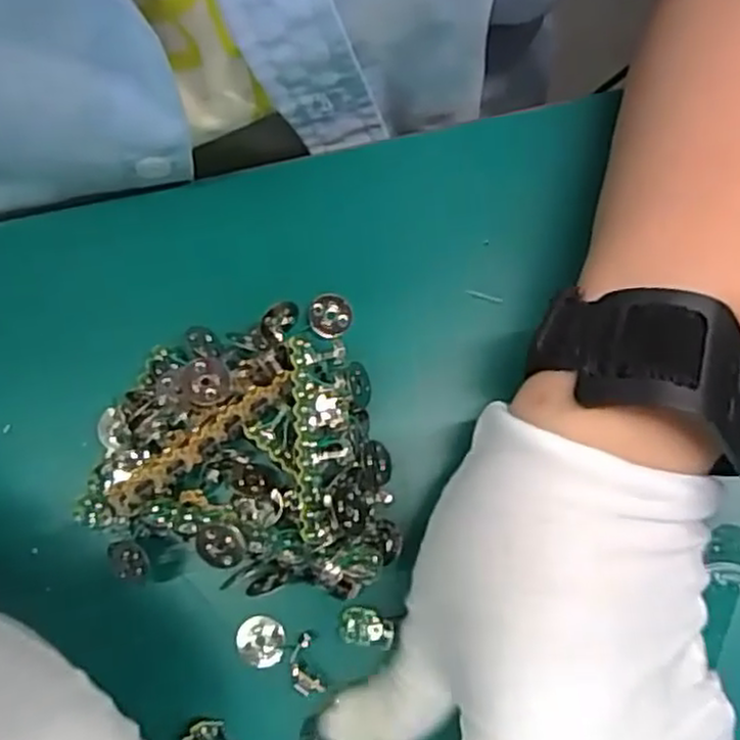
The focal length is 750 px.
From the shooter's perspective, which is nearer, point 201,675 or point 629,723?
point 629,723

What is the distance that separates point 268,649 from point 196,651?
0.96 inches

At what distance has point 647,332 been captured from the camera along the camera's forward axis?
186 millimetres

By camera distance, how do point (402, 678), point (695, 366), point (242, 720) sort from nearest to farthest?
point (695, 366)
point (402, 678)
point (242, 720)

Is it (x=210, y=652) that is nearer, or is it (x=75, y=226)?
(x=210, y=652)

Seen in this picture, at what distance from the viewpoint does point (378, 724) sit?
0.221 meters

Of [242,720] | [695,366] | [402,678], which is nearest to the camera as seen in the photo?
[695,366]

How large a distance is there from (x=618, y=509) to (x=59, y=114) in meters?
0.189

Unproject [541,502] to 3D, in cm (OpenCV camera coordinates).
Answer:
(4.1, 3.2, 18.2)

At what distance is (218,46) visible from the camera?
214 millimetres

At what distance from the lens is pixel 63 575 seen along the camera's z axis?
0.253 m

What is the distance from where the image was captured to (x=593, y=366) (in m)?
0.186

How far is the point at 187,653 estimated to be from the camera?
24.8 cm

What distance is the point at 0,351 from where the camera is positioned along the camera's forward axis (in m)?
0.293

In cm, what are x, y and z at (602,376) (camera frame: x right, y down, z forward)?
(5.7, 0.2, 18.5)

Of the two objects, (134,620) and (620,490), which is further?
(134,620)

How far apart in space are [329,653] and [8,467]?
135 mm

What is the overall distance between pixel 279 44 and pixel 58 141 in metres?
0.073

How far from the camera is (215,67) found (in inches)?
8.74

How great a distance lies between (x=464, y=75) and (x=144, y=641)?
0.219m

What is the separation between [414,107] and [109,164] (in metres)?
0.110

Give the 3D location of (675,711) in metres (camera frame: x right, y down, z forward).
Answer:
(0.078, 0.087, 0.192)

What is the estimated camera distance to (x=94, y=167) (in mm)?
245
